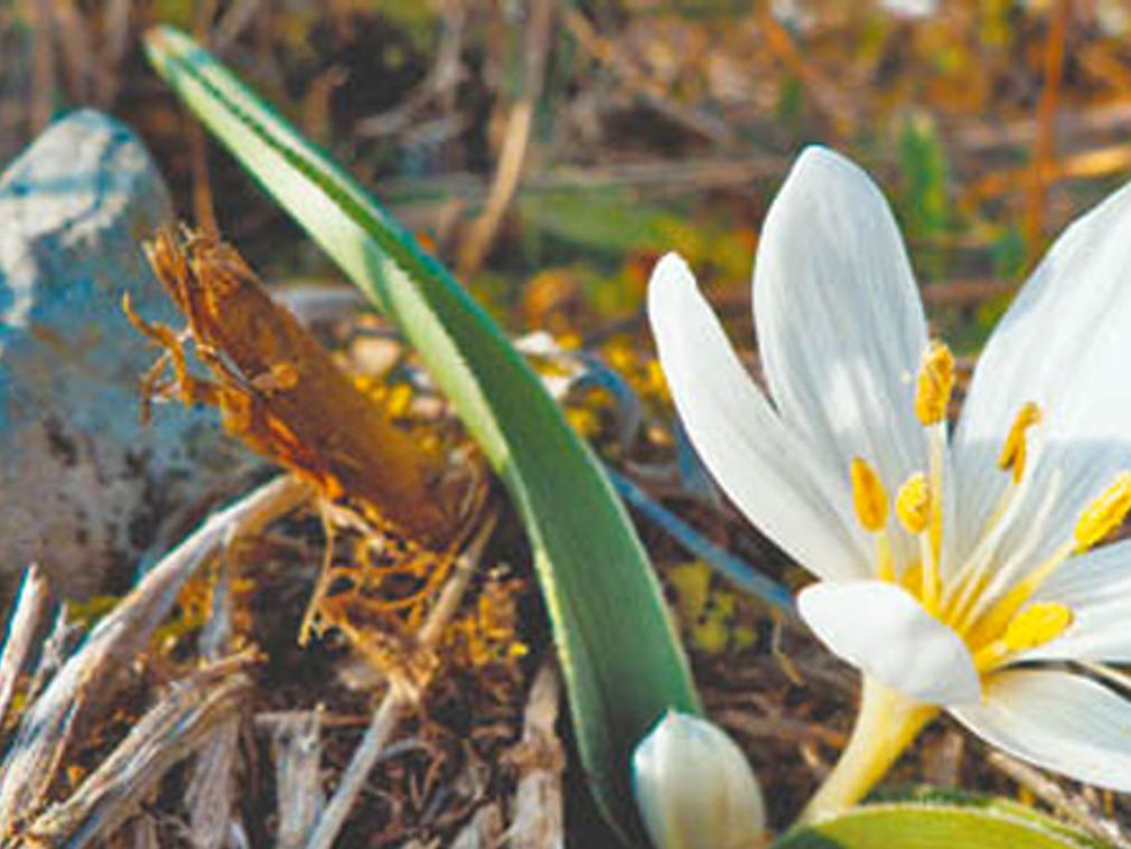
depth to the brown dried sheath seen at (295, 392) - 14.0 centimetres
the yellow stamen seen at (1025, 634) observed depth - 13.3 centimetres
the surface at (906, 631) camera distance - 11.8 centimetres
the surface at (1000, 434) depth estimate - 14.7 centimetres
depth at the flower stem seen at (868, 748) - 13.8 centimetres
